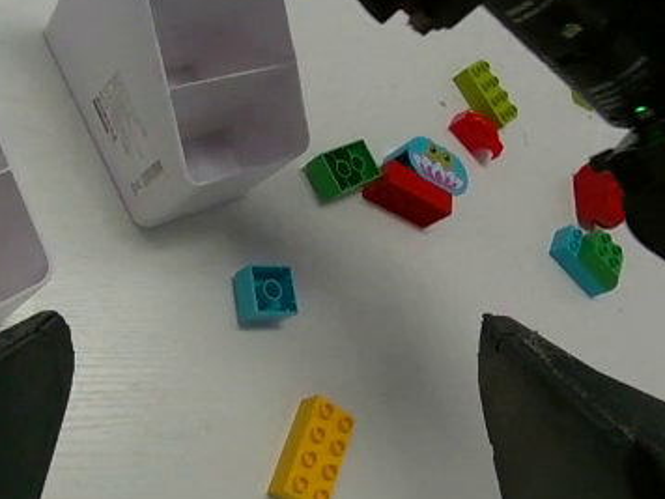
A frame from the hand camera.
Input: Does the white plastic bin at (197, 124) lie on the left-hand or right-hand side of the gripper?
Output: left
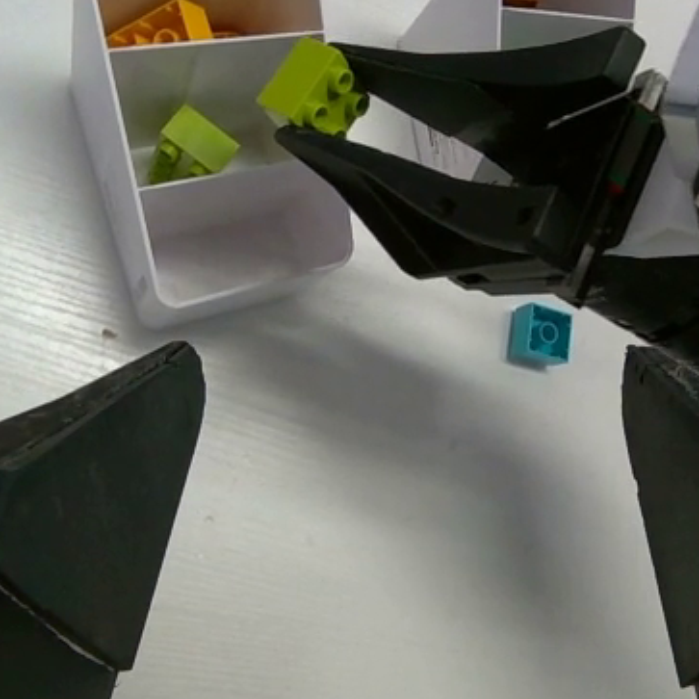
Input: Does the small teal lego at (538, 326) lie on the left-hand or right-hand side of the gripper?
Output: right
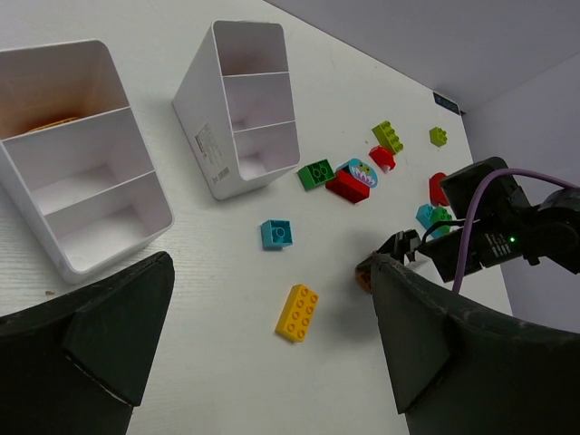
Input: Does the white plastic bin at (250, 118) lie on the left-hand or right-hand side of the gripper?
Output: left
